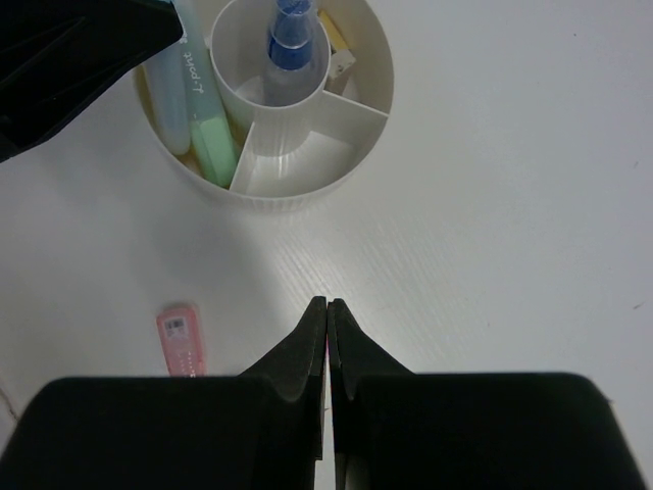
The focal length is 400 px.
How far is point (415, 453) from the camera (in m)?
0.030
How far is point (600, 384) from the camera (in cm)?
35.8
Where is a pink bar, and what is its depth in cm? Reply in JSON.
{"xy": [182, 342], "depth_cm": 29.0}
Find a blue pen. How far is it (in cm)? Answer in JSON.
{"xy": [291, 35], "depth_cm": 18.1}
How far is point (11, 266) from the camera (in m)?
0.283
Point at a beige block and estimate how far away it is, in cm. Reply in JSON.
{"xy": [339, 66], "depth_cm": 25.3}
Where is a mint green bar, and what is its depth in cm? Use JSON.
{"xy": [214, 149], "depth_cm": 22.6}
